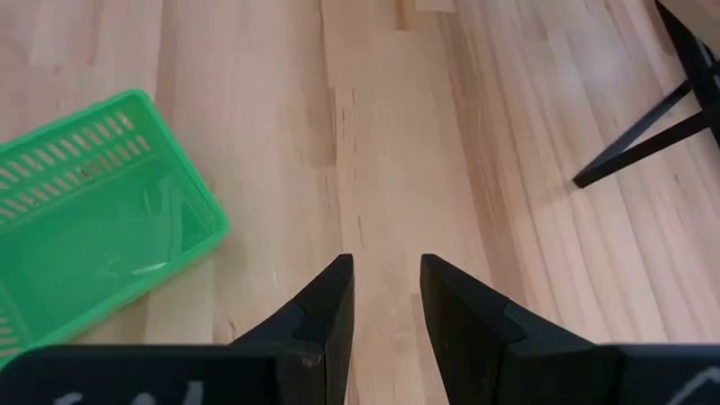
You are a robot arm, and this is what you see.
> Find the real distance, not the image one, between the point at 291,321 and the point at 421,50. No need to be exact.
around 33 centimetres
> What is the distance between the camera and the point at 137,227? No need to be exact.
around 25 centimetres
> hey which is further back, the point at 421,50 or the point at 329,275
the point at 421,50
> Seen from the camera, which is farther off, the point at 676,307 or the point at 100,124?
the point at 676,307
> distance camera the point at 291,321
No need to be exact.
around 6 centimetres
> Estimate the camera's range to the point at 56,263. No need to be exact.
around 24 centimetres
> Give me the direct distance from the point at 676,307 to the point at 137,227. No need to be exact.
around 43 centimetres
